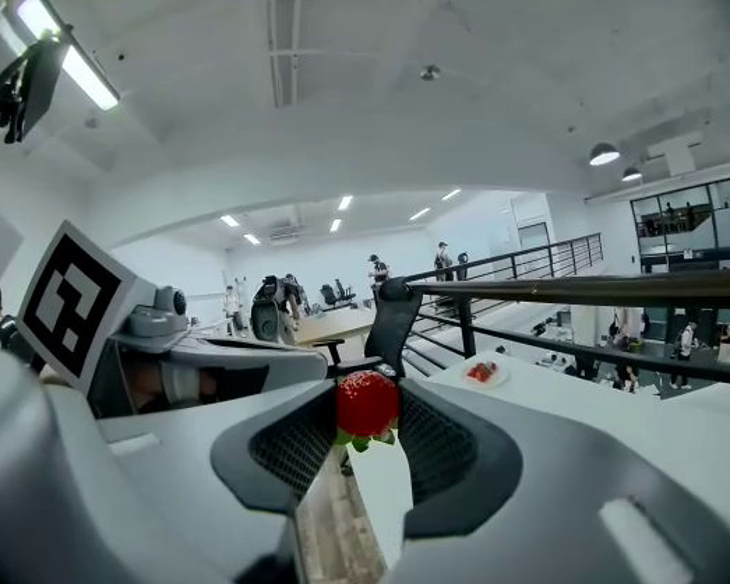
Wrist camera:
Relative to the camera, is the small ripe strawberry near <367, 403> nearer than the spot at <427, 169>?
Yep
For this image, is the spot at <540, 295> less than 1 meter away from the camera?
Yep
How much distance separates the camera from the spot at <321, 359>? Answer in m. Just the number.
0.145
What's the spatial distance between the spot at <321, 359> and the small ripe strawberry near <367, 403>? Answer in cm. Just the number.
5.8
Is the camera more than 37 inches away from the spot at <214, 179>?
Yep
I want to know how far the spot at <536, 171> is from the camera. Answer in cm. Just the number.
311.5
